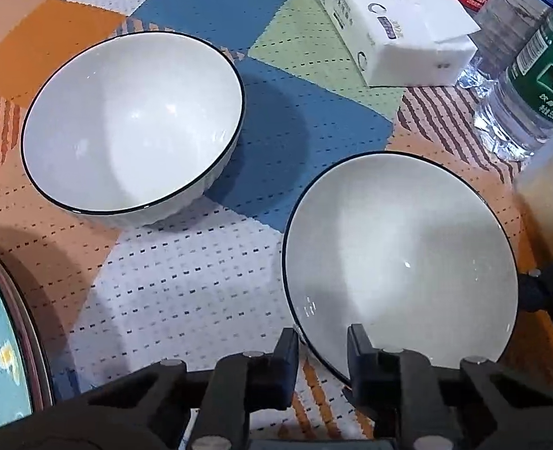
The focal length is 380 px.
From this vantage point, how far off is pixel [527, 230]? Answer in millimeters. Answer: 239 millimetres
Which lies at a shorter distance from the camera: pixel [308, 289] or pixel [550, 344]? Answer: pixel [308, 289]
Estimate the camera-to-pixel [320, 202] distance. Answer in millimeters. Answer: 174 millimetres
